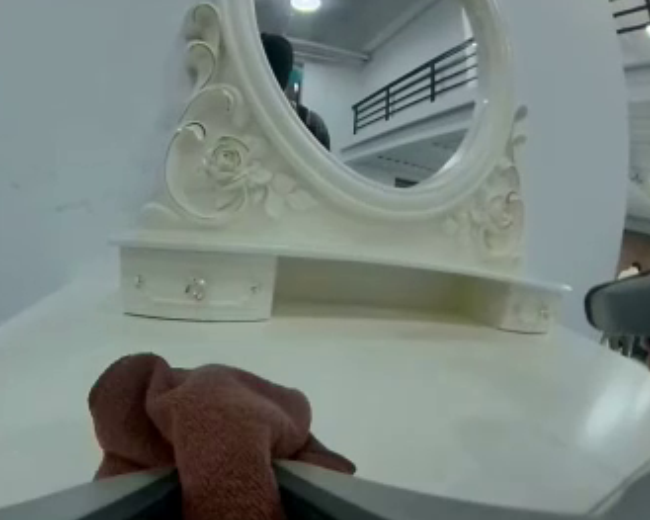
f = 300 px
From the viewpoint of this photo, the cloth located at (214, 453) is 0.079 meters away.
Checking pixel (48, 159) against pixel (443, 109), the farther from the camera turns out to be pixel (443, 109).
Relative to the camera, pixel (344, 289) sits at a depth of 0.480 meters.
